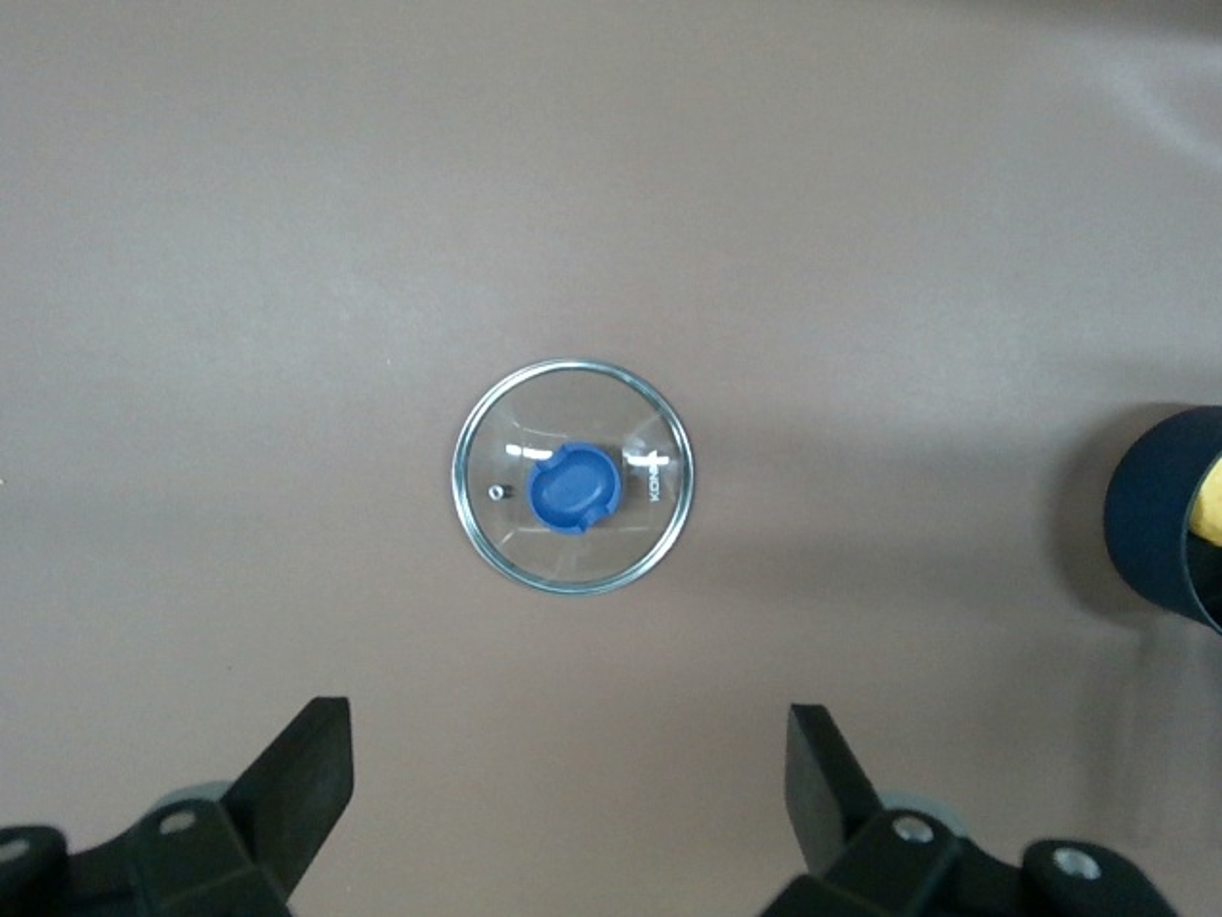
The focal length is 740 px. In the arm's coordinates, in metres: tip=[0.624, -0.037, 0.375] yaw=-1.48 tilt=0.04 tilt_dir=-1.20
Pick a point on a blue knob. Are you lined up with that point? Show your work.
Blue knob: pixel (575, 488)
Spot straight below the gripper: (582, 523)
Error right in the image ~ -0.003 m
Error up in the image ~ 0.023 m
Image right, in the arm's axes = (cos(yaw), sin(yaw)) = (cos(-1.48), sin(-1.48)) = (0.091, -0.996)
Image up, in the arm's axes = (-sin(yaw), cos(yaw)) = (0.996, 0.091)
Move = error right * image right + error up * image up = -0.003 * (0.091, -0.996) + 0.023 * (0.996, 0.091) = (0.023, 0.005) m
Target = tip + move = (0.624, -0.037) + (0.023, 0.005) = (0.647, -0.032) m
Length of the move = sqrt(0.023**2 + 0.005**2) = 0.024 m
Lined up (within 0.02 m)? 0.024 >= 0.02, so no
